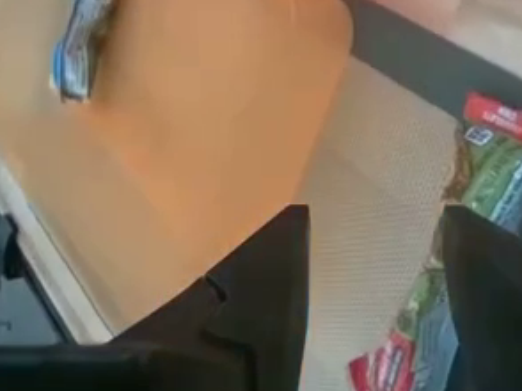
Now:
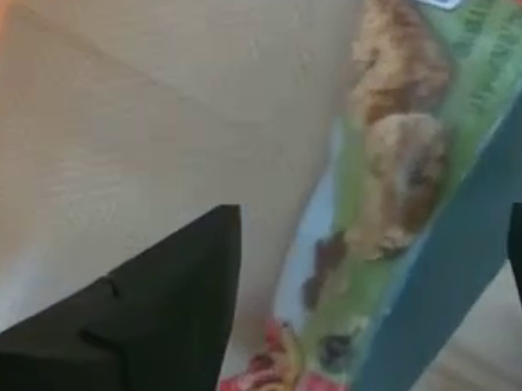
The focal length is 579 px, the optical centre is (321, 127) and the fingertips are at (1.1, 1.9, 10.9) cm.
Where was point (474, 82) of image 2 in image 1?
[480, 184]
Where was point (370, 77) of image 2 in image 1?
[443, 180]
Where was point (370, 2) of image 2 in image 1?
[454, 141]
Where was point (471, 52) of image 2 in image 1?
[481, 168]
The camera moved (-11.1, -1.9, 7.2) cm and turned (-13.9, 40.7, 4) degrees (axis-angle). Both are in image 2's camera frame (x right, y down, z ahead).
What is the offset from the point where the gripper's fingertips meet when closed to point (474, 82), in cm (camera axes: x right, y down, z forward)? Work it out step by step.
Same point in image 1: (480, 184)
Lens distortion: small
Without the rotation = (480, 184) rotated by (13.9, -40.7, -4) degrees = (43, 39)
Parallax in x = 43 - 474 = -431 px
Pixels from centre = 43 - 321 = -278 px
Depth = (focal length * move right - pixels from centre * move ahead) / parallax = (579 * (-11.1) - (-278) * 7.2) / (-431) = (-6426.9 - (-2001.6)) / (-431) = -4425.3 / (-431) = 10.3 cm
Right of the camera = (x - centre x) * depth / focal length = (474 - 321) * 10.3 / 579 = 2.7 cm
Down from the camera = (y - centre y) * depth / focal length = (82 - 127) * 10.3 / 579 = -0.8 cm
Offset = (right, down, depth) - fingertips = (2.7, -0.8, 10.3) - (1.1, 1.9, 10.9) = (1.6, -2.7, -0.6) cm
Would closing now pinch that exact spot? no
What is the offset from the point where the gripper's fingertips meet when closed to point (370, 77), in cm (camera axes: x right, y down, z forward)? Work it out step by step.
Same point in image 1: (443, 180)
Lens distortion: small
Without the rotation = (443, 180) rotated by (13.9, -40.7, -4) degrees = (-2, 37)
Parallax in x = -2 - 370 = -372 px
Pixels from centre = -2 - 321 = -323 px
Depth = (focal length * move right - pixels from centre * move ahead) / parallax = (579 * (-11.1) - (-323) * 7.2) / (-372) = (-6426.9 - (-2325.6)) / (-372) = -4101.3 / (-372) = 11.0 cm
Right of the camera = (x - centre x) * depth / focal length = (370 - 321) * 11.0 / 579 = 0.9 cm
Down from the camera = (y - centre y) * depth / focal length = (77 - 127) * 11.0 / 579 = -0.9 cm
Offset = (right, down, depth) - fingertips = (0.9, -0.9, 11.0) - (1.1, 1.9, 10.9) = (-0.2, -2.8, 0.1) cm
Would closing now pinch that exact spot? no
